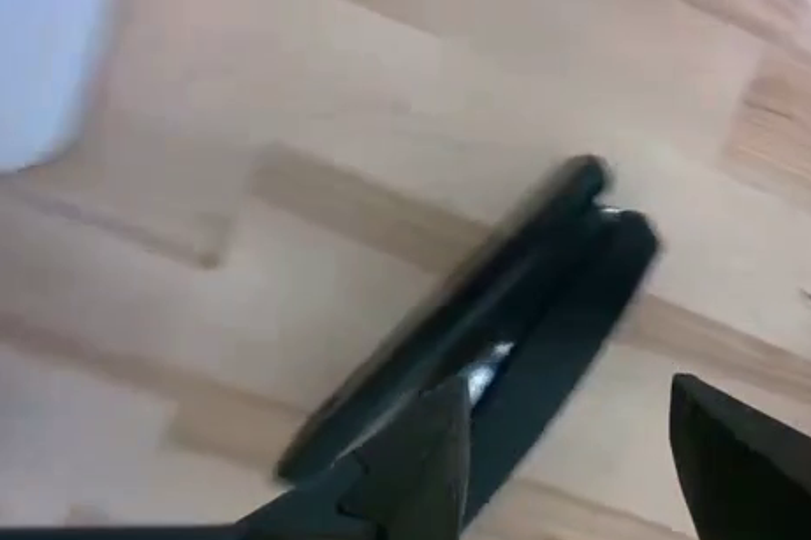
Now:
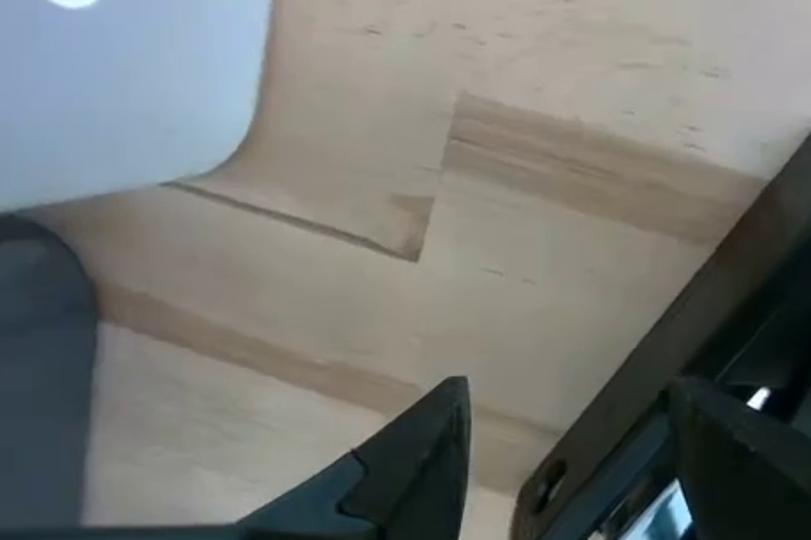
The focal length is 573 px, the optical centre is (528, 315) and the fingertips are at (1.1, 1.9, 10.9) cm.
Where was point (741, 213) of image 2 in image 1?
[469, 250]
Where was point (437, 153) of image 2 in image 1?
[241, 184]
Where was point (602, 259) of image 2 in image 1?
[361, 280]
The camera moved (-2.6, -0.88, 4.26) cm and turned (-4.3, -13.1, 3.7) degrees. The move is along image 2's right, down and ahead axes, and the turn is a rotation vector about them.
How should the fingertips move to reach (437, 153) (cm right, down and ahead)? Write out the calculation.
In image 1: (241, 184)
Lens distortion: small
With the camera's turn undone = (241, 184) rotated by (4.3, 13.1, -3.7) degrees = (378, 164)
Parallax in x = 378 - 437 = -59 px
Pixels from centre = 378 - 528 = -150 px
Depth = (focal length * move right - pixels from centre * move ahead) / parallax = (573 * (-2.6) - (-150) * 4.26) / (-59) = (-1489.8 - (-639)) / (-59) = -850.8 / (-59) = 14.4 cm
Right of the camera = (x - centre x) * depth / focal length = (437 - 528) * 14.4 / 573 = -2.3 cm
Down from the camera = (y - centre y) * depth / focal length = (153 - 315) * 14.4 / 573 = -4.1 cm
Offset = (right, down, depth) - fingertips = (-2.3, -4.1, 14.4) - (1.1, 1.9, 10.9) = (-3.4, -6.0, 3.5) cm
Between the fingers? no
